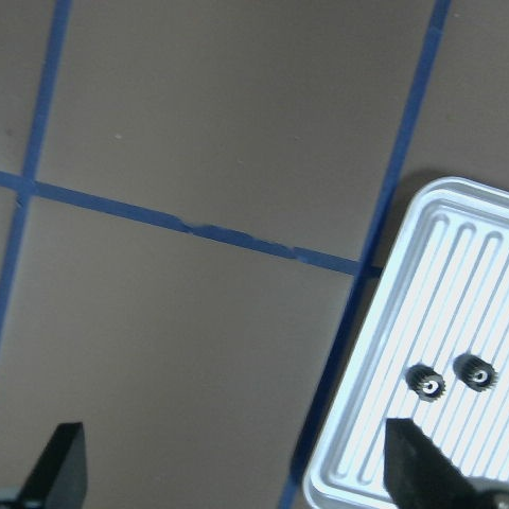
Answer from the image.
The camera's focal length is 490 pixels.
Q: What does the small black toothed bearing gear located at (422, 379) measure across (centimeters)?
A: Close to 1.9 cm.
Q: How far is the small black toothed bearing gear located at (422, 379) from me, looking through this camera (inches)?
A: Around 13.7 in.
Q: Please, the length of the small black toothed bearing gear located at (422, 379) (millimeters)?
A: 27 mm, roughly.
